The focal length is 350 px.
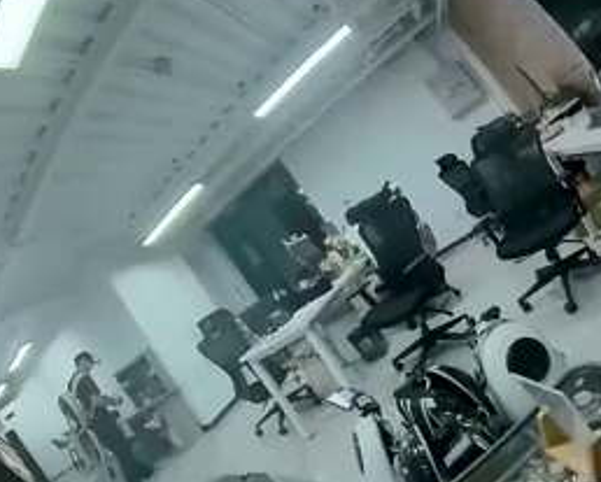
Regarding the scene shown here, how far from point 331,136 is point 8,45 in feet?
14.149

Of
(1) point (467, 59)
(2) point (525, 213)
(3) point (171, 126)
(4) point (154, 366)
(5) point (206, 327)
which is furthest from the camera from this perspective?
(1) point (467, 59)

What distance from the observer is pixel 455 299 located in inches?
123.92

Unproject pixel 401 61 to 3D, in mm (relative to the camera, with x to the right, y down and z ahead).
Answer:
(1399, -2443, 4672)

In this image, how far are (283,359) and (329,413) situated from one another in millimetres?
573

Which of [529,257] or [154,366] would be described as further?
[154,366]

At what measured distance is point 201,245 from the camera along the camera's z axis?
4974 mm

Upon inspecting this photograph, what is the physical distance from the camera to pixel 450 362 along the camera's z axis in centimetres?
206.3

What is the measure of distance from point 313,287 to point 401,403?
63.87 inches

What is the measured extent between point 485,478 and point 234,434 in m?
3.393

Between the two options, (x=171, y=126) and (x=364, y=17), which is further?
(x=364, y=17)

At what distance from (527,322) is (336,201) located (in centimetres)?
345.7

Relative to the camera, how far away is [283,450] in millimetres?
2328

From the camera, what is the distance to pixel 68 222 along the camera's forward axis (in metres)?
3.234

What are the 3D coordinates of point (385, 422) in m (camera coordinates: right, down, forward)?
(0.348, 0.689, 1.247)

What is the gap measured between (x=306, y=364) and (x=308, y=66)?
2644mm

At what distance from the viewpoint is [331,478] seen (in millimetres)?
1706

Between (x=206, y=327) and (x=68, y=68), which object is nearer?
(x=68, y=68)

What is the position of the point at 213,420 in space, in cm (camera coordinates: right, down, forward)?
(-105.3, 221.9, 389.4)

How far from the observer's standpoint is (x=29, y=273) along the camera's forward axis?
334.2 cm

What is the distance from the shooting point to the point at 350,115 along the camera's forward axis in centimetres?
496.3

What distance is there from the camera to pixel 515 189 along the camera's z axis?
2.224m

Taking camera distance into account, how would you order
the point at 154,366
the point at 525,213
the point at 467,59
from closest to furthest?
the point at 525,213, the point at 154,366, the point at 467,59
